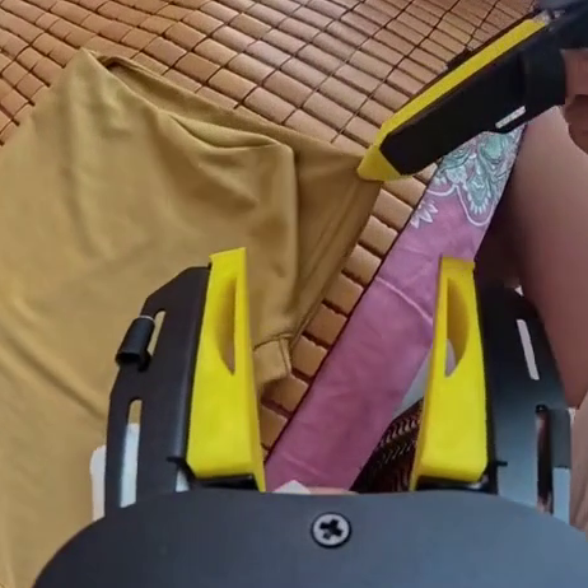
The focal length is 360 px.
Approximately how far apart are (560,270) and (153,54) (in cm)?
39.7

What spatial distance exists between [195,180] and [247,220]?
48 mm

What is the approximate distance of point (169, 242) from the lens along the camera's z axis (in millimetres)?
225

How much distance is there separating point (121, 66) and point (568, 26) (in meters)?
0.319

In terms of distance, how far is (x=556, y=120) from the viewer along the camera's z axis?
0.859 feet

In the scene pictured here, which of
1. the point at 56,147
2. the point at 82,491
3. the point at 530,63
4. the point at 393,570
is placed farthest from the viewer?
the point at 56,147

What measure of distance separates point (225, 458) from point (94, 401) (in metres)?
0.176

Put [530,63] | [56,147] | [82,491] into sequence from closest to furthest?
1. [530,63]
2. [82,491]
3. [56,147]

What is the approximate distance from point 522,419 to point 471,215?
0.234 m

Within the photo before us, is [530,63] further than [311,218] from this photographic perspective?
No

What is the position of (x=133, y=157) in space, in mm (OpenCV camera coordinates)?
(-120, -95, 236)

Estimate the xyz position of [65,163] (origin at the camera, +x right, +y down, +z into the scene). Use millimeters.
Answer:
(-178, -92, 235)

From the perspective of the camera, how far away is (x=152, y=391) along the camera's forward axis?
0.262 feet

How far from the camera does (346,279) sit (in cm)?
22.3

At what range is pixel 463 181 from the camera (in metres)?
0.253

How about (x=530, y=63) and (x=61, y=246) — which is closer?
(x=530, y=63)

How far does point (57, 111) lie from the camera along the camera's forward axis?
24.3cm

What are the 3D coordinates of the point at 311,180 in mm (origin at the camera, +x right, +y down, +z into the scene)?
(11, -77, 236)

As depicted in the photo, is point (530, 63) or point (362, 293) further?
point (362, 293)

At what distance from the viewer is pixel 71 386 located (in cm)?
20.3

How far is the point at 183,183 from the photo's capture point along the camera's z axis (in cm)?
23.3

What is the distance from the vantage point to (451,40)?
0.280 metres

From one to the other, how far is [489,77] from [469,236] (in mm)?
173
